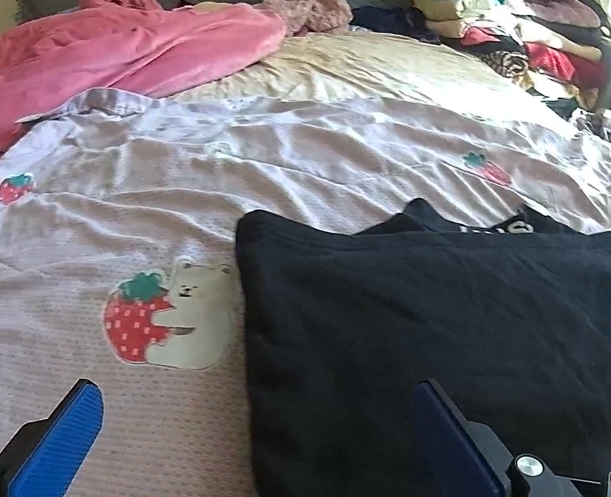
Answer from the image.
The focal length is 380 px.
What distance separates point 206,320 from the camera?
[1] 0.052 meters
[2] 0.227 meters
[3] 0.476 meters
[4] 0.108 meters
2

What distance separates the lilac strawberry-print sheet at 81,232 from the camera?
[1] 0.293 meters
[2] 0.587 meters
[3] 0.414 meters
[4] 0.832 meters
1

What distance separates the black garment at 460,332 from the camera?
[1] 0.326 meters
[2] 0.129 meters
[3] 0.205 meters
3

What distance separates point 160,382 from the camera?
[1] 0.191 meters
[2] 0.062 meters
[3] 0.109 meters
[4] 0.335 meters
1

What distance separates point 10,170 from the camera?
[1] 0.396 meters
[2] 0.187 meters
1

